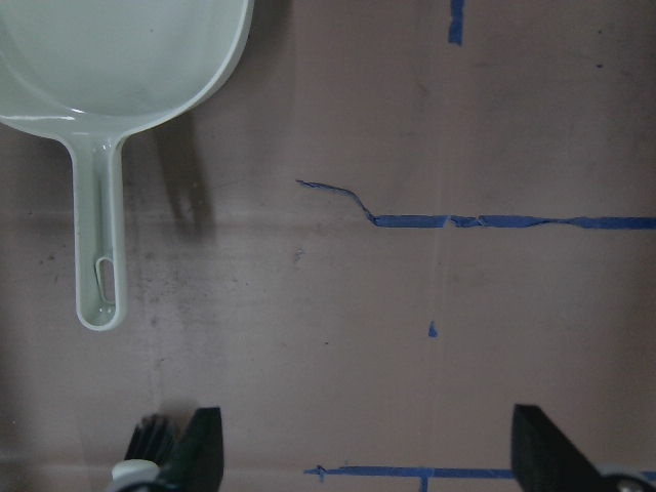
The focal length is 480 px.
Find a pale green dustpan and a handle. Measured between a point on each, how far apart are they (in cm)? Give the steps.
Pale green dustpan: pixel (96, 72), depth: about 36.6 cm
Handle: pixel (96, 156), depth: about 32.1 cm
Gap in the image plane: about 7.7 cm
Depth gap = 36.6 - 32.1 = 4.5 cm
Total distance = sqrt(gap in the image plane^2 + depth gap^2) = sqrt(7.7^2 + 4.5^2) = 8.9 cm
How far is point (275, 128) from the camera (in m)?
0.375
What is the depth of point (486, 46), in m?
0.352
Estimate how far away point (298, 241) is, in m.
0.397
